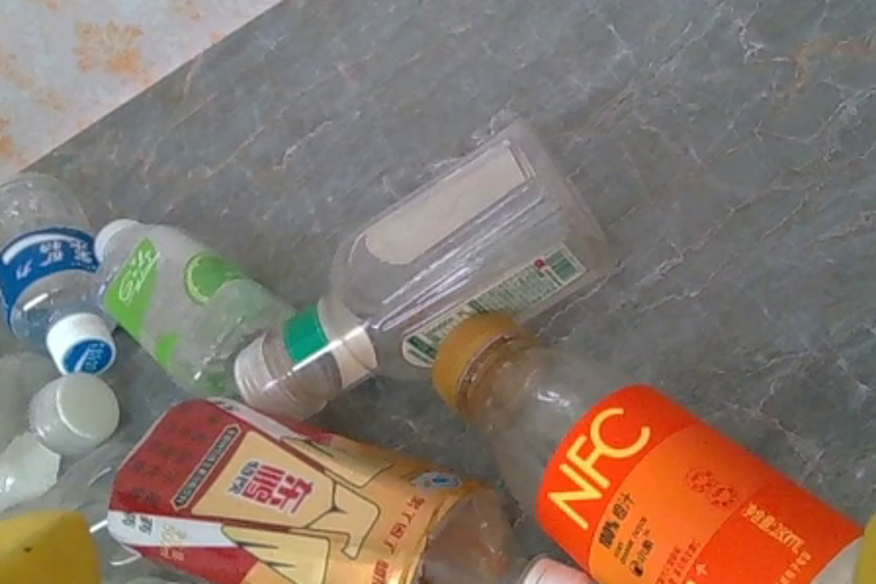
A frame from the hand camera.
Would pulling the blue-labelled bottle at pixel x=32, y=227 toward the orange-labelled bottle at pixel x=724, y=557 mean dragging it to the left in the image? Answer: no
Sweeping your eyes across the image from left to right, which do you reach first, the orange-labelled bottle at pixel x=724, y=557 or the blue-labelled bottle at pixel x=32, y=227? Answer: the blue-labelled bottle
